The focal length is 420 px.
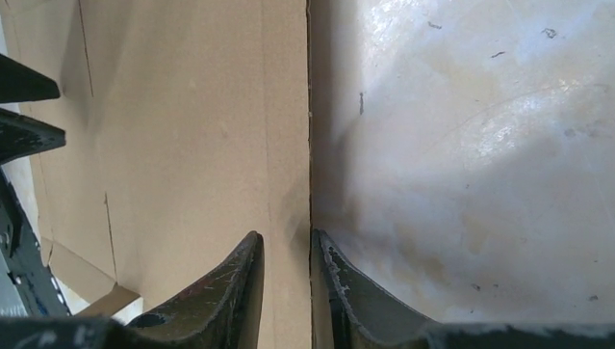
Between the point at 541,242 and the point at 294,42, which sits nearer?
the point at 541,242

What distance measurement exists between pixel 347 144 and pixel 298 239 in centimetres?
4.2

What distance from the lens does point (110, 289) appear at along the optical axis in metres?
0.29

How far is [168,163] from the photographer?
8.49 inches

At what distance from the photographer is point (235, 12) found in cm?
16.4

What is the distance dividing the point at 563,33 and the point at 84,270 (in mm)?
341

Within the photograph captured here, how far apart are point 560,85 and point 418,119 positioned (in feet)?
0.12

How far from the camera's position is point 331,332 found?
0.284 feet

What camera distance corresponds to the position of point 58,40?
282mm

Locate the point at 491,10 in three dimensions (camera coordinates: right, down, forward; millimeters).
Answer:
(48, -42, 109)

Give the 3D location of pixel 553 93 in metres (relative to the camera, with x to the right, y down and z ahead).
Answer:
(0.060, -0.020, 0.103)

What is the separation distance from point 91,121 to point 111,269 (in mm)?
103

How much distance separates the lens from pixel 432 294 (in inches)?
5.27

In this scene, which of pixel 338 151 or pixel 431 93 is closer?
pixel 431 93

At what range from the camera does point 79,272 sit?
324 millimetres

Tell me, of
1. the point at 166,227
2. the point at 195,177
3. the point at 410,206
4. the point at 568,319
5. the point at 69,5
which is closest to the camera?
the point at 568,319

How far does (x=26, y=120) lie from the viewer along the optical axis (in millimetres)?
237

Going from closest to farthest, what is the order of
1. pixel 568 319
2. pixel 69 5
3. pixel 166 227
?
1. pixel 568 319
2. pixel 166 227
3. pixel 69 5

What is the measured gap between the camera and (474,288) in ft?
0.41

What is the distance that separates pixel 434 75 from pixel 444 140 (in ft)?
0.06

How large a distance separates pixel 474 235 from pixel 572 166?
1.25 inches

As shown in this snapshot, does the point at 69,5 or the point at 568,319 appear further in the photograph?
the point at 69,5

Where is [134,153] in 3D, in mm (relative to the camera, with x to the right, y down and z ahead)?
(-100, -12, 238)
